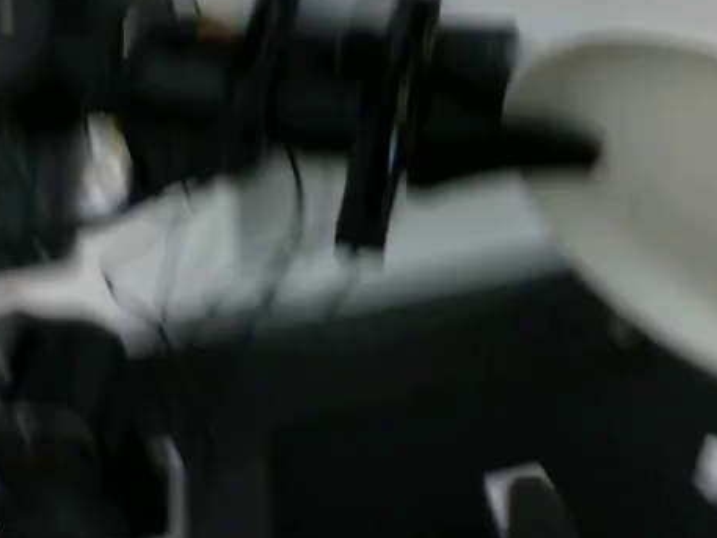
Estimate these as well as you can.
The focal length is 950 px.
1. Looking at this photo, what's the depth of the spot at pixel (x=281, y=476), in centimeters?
The spot at pixel (x=281, y=476) sits about 76.5 cm away.
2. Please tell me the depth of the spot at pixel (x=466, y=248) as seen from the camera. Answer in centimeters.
Roughly 89.1 cm from the viewpoint.
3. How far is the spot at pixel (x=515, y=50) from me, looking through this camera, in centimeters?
It's about 37.5 cm away.
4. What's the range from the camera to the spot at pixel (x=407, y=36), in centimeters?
About 35.8 cm.
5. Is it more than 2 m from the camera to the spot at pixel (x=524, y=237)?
No
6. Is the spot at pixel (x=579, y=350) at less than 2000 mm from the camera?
Yes
